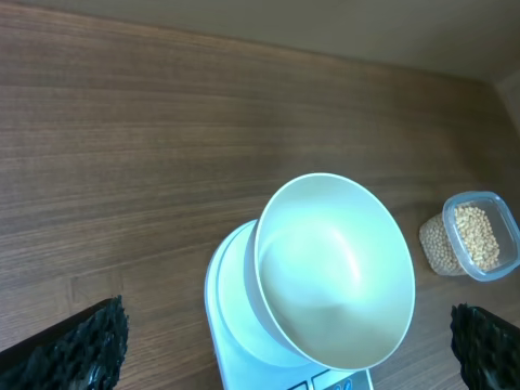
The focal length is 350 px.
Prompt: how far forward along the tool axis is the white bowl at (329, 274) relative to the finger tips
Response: ~217 millimeters

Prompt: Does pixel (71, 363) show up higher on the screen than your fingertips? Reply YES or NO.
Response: NO

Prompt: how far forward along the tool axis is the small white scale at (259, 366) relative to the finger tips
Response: ~139 millimeters

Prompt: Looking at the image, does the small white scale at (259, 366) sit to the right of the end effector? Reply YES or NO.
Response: NO

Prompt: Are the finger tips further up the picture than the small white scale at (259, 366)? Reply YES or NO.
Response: YES

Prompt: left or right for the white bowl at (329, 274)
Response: Right

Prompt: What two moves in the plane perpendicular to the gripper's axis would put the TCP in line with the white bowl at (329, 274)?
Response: 34 millimeters to the right, 159 millimeters down

